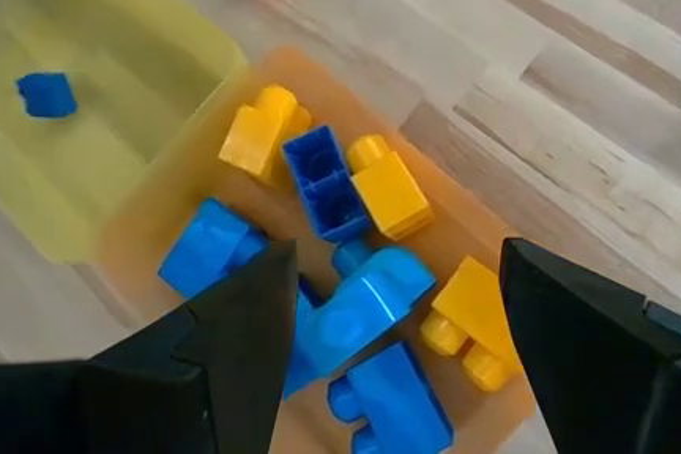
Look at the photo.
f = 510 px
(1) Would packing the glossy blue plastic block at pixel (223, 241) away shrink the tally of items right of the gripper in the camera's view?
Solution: no
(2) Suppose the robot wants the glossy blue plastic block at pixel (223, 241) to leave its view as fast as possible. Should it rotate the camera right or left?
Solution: right
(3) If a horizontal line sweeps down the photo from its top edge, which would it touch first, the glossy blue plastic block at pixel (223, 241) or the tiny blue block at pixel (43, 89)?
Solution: the tiny blue block
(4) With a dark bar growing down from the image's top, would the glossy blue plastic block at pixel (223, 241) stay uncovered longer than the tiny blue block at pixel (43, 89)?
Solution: yes
